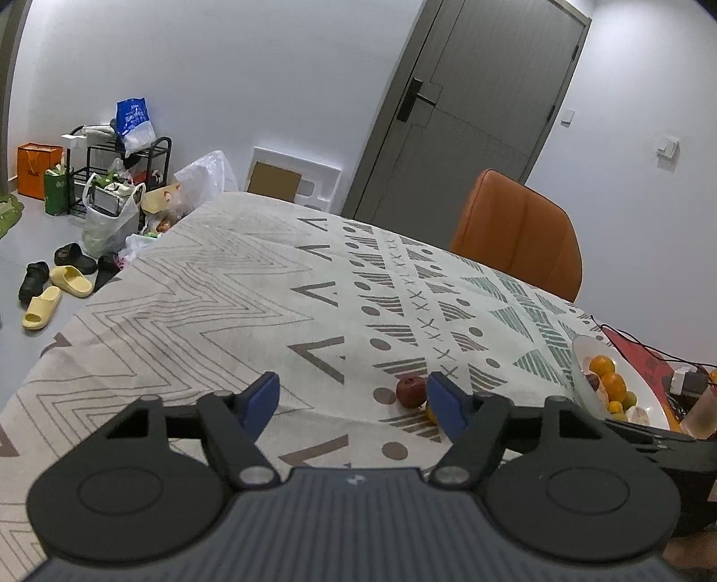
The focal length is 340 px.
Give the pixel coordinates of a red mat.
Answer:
[645, 358]

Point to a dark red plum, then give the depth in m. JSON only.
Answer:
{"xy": [411, 391], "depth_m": 0.223}

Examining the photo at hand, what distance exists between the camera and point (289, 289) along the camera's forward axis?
29.3 centimetres

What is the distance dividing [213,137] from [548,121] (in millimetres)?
1756

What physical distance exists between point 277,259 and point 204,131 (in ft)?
4.908

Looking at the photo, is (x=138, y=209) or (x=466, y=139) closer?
(x=138, y=209)

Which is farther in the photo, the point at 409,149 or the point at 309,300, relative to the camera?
the point at 409,149

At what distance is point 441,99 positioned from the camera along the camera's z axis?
4.479ft

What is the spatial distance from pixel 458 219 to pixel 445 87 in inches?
28.22

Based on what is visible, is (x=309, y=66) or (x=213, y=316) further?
(x=309, y=66)

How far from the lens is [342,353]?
24.3 centimetres

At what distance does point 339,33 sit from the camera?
117.5 centimetres

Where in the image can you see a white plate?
(578, 363)

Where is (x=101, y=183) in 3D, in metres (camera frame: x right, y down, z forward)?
(-1.178, -0.539, 1.145)

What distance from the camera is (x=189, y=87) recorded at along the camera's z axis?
1.254 m

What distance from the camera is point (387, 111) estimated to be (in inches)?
55.25

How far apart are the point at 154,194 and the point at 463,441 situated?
1.668 meters

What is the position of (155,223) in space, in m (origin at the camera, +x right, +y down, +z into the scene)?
(-0.955, -0.363, 1.364)

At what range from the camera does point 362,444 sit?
190 mm

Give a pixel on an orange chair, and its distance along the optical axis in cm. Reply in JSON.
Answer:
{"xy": [516, 233], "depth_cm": 78.4}

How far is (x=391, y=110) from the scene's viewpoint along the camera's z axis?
1.401m
